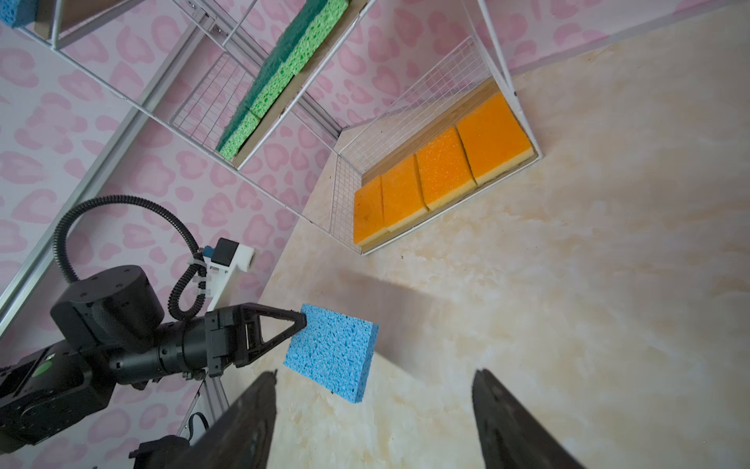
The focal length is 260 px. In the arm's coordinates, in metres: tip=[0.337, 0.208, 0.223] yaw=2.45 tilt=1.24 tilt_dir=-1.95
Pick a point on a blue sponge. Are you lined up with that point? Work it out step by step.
Blue sponge: pixel (332, 349)
Where the gripper would land, going straight down: (540, 420)
Error right in the image ~ -0.171 m
Error up in the image ~ 0.069 m
Image right, in the arm's axes = (cos(yaw), sin(yaw)) = (cos(2.45), sin(2.45)) = (-0.770, 0.638)
Image up, in the arm's axes = (-sin(yaw), cos(yaw)) = (-0.638, -0.770)
Move = error right * image right + error up * image up = -0.171 * (-0.770, 0.638) + 0.069 * (-0.638, -0.770) = (0.088, -0.162) m
New position = tip + move = (0.337, 0.208) + (0.088, -0.162) = (0.425, 0.046) m
Length of the move = sqrt(0.088**2 + (-0.162)**2) = 0.184 m
Lined up (within 0.02 m)? 0.184 >= 0.02, so no
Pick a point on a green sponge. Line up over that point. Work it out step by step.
Green sponge: pixel (308, 30)
Where the gripper would land, going straight down: (540, 420)
Error right in the image ~ -0.016 m
Error up in the image ~ 0.237 m
Image right, in the arm's axes = (cos(yaw), sin(yaw)) = (cos(2.45), sin(2.45)) = (-0.770, 0.638)
Image up, in the arm's axes = (-sin(yaw), cos(yaw)) = (-0.638, -0.770)
Move = error right * image right + error up * image up = -0.016 * (-0.770, 0.638) + 0.237 * (-0.638, -0.770) = (-0.139, -0.193) m
New position = tip + move = (0.337, 0.208) + (-0.139, -0.193) = (0.198, 0.015) m
Length of the move = sqrt((-0.139)**2 + (-0.193)**2) = 0.238 m
Lined up before moving (within 0.02 m)? 0.238 >= 0.02, so no
